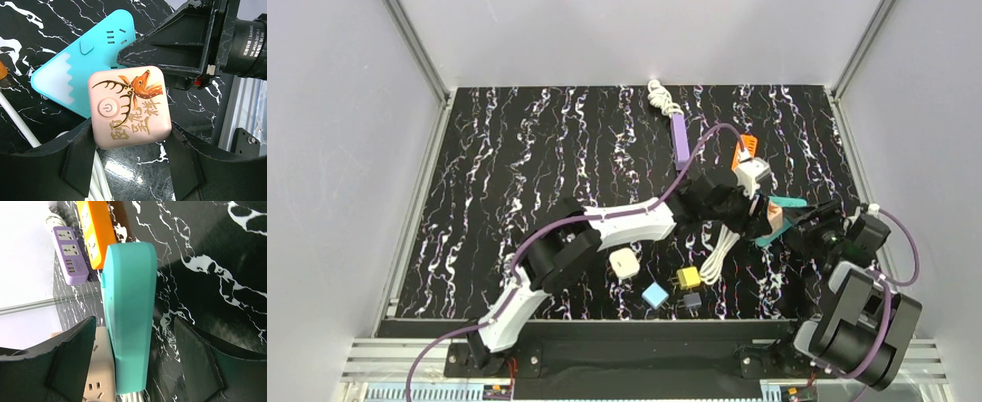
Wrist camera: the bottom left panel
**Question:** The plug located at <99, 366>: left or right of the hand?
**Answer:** Hmm, left.

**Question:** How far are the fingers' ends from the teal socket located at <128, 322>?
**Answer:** I'd put it at 20 millimeters.

